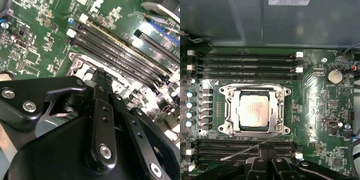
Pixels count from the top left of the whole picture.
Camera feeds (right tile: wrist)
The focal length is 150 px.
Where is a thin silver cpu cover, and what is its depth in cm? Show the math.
Pixel: (279, 111)
Endpoints: (254, 84), (254, 134)
Apparent size = 134 − 84 = 50 px
Real size ≈ 7.1 cm
Depth = focal length × real size ÷ apparent size = 150 × 7.1 ÷ 50 = 21.3 cm
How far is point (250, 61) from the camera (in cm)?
21.2
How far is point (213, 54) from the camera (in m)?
0.213
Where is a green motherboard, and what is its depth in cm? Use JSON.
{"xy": [318, 112], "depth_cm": 21.3}
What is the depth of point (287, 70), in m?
0.210
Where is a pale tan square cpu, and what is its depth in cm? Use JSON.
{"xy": [254, 111], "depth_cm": 20.6}
